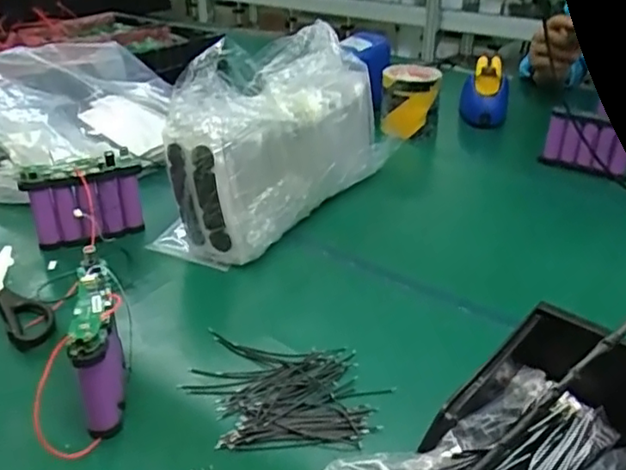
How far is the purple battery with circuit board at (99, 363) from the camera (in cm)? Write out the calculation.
Edges: (84, 272), (113, 436)
Physical span ≈ 11.9 cm
Apparent span = √((113 − 84)² + (436 − 272)²) = 167 px
Focal length ≈ 630 px
Distance from the camera = focal length × physical span ÷ apparent span = 630 × 11.9 ÷ 167 = 44.9 cm
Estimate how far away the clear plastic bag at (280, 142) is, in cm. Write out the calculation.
Edges: (170, 236), (370, 91)
Physical span ≈ 28.3 cm
Apparent span = √((370 − 170)² + (236 − 91)²) = 247 px
Distance from the camera = focal length × physical span ÷ apparent span = 630 × 28.3 ÷ 247 = 72.2 cm
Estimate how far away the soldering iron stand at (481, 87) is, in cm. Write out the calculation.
Edges: (486, 54), (477, 127)
Physical span ≈ 12.0 cm
Apparent span = √((486 − 477)² + (127 − 54)²) = 74 px
Distance from the camera = focal length × physical span ÷ apparent span = 630 × 12.0 ÷ 74 = 102.2 cm
